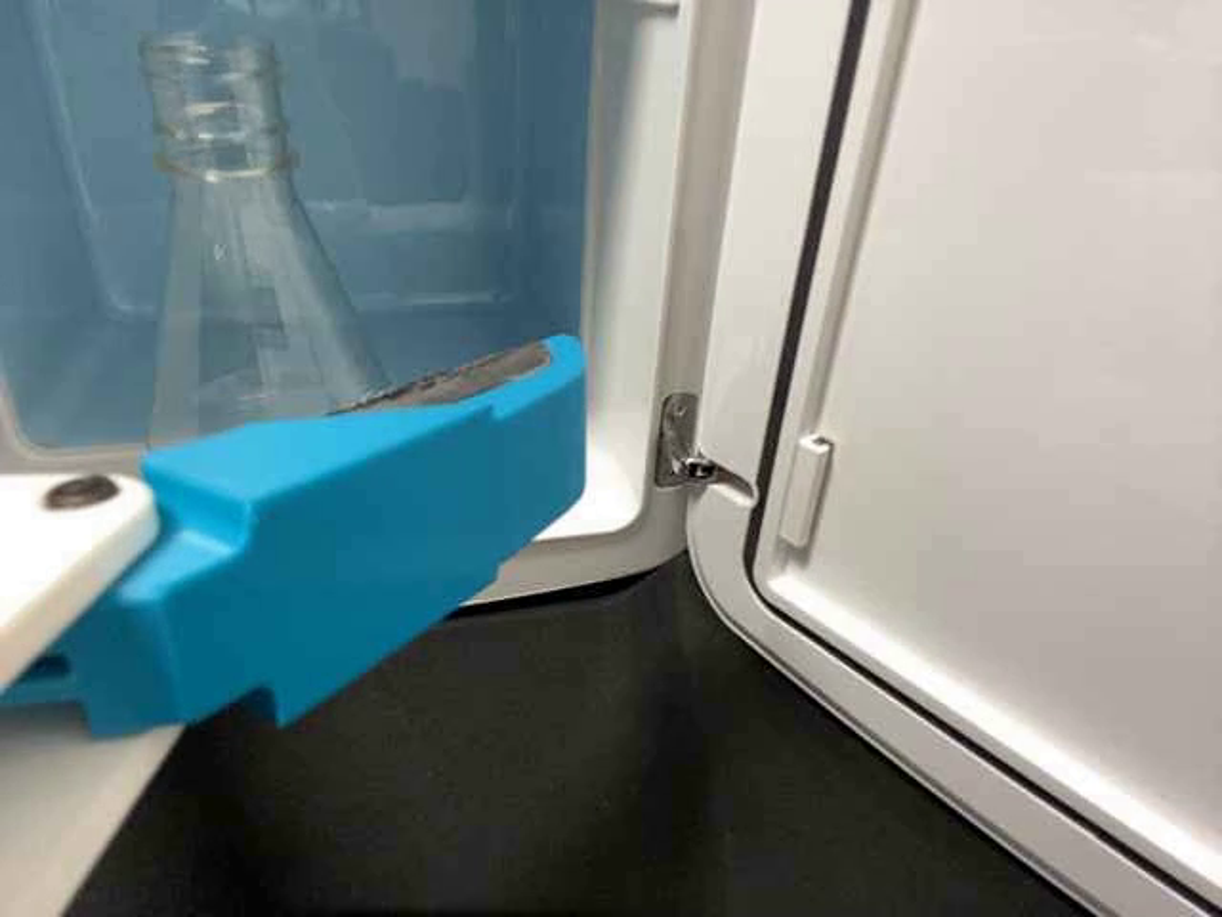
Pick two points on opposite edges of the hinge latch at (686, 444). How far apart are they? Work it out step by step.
True size ≈ 2.8 cm
Opposite edges: (686, 394), (686, 484)
Apparent size = 484 - 394 = 90 px
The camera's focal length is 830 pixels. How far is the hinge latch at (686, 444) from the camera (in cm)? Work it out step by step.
Distance = focal length × true size / apparent size = 830 × 2.8 / 90 = 25.8 cm
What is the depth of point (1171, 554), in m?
0.17
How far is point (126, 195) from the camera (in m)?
0.38
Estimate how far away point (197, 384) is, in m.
0.26
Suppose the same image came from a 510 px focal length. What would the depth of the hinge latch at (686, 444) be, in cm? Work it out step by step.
Distance = focal length × true size / apparent size = 510 × 2.8 / 90 = 15.9 cm
